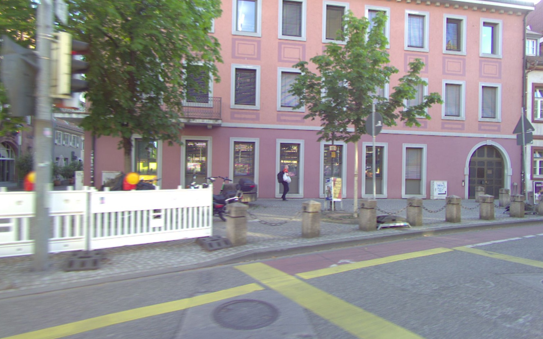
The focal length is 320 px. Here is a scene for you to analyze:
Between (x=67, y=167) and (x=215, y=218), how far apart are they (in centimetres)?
2760

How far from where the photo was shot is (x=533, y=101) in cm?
1983

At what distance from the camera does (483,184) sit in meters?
19.3

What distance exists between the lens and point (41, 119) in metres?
4.29

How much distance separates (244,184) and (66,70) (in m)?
5.30

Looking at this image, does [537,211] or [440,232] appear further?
[537,211]

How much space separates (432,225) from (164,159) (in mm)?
11961

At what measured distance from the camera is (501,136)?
19071 mm

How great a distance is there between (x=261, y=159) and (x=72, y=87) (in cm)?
1207

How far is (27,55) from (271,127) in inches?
501

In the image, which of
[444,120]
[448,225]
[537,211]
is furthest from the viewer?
[444,120]

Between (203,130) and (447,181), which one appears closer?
(203,130)

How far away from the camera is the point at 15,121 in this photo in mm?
8100

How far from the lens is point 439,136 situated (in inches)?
721

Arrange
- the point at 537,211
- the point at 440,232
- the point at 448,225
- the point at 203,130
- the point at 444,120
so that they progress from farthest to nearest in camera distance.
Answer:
the point at 444,120 → the point at 203,130 → the point at 537,211 → the point at 448,225 → the point at 440,232

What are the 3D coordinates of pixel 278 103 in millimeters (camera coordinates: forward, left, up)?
(16483, -362, 3307)

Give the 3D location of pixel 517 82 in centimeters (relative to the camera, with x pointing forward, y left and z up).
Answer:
(1935, -1481, 502)

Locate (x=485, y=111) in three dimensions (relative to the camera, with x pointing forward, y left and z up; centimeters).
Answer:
(1912, -1275, 334)

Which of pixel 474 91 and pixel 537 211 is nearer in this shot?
pixel 537 211

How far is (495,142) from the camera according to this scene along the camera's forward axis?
1899 centimetres

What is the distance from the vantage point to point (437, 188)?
1801 centimetres

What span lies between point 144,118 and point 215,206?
2984 mm

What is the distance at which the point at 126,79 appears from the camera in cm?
881
